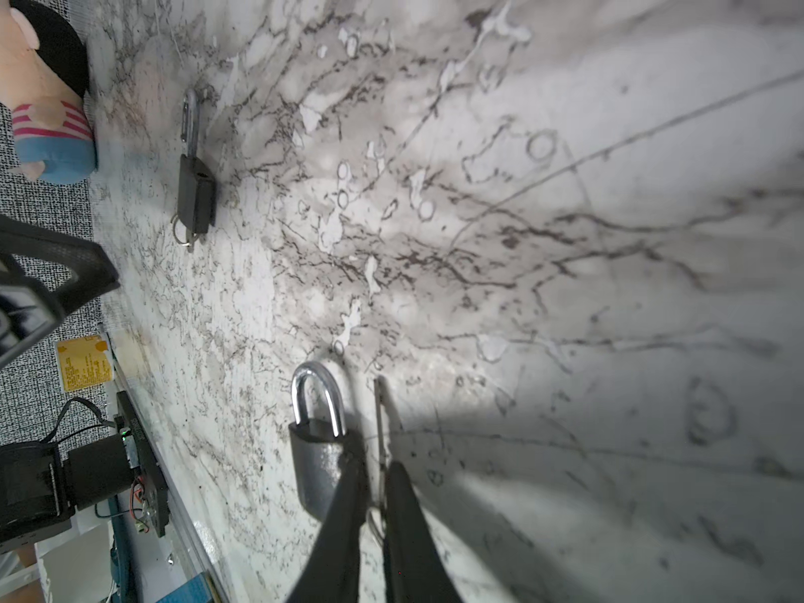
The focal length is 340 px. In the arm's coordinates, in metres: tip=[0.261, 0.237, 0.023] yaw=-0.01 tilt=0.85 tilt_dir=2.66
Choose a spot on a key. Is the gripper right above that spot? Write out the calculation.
Key: pixel (381, 417)
Where the gripper would land: (399, 462)
Gap right in the picture ≈ -0.007 m
Gap up in the picture ≈ 0.012 m
Picture right, in the arm's axes = (cos(yaw), sin(yaw)) = (cos(-0.01), sin(-0.01)) = (1.000, -0.010)
Picture up, in the arm's axes = (-sin(yaw), cos(yaw)) = (0.010, 1.000)
Move = gap right · picture right + gap up · picture up = -0.007 · (1.000, -0.010) + 0.012 · (0.010, 1.000) = (-0.007, 0.012) m
New position = tip + move = (0.261, 0.237) + (-0.007, 0.012) = (0.254, 0.249) m
Distance to move = √((-0.007)² + 0.012²) = 0.014 m
Lined up (within 0.02 m)? 0.014 < 0.02, so yes
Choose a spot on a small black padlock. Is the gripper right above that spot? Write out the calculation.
Small black padlock: pixel (320, 470)
Where the gripper would land: (399, 462)
Gap right in the picture ≈ -0.023 m
Gap up in the picture ≈ -0.007 m
Picture right, in the arm's axes = (cos(yaw), sin(yaw)) = (cos(-0.01), sin(-0.01)) = (1.000, -0.010)
Picture up, in the arm's axes = (-sin(yaw), cos(yaw)) = (0.010, 1.000)
Move = gap right · picture right + gap up · picture up = -0.023 · (1.000, -0.010) + (-0.007) · (0.010, 1.000) = (-0.023, -0.007) m
New position = tip + move = (0.261, 0.237) + (-0.023, -0.007) = (0.238, 0.230) m
Distance to move = √((-0.023)² + (-0.007)²) = 0.024 m
Lined up (within 0.02 m)? 0.024 ≥ 0.02, so no
